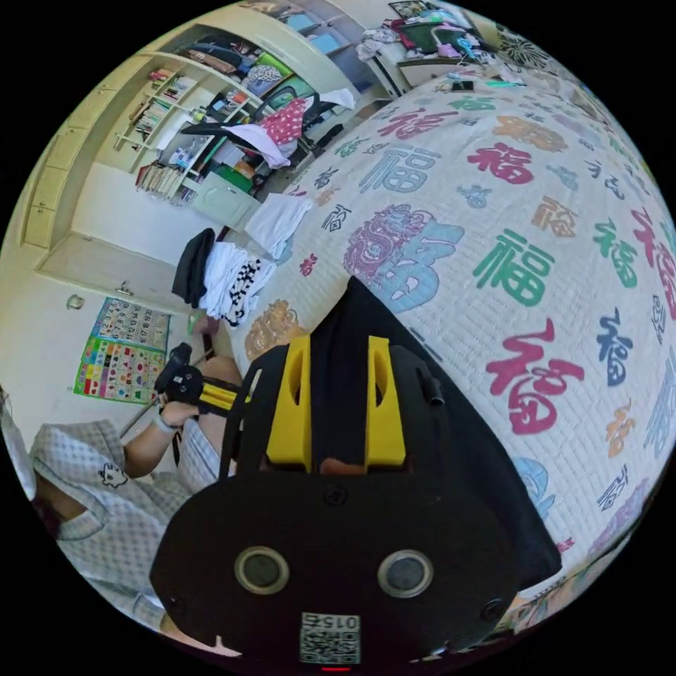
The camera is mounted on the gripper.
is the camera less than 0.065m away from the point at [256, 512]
yep
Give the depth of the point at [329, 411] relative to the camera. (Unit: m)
around 0.278m
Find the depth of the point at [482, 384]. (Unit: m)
around 0.179m
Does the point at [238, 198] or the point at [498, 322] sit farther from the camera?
the point at [238, 198]
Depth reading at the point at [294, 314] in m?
around 0.371m
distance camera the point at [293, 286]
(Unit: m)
around 0.388m
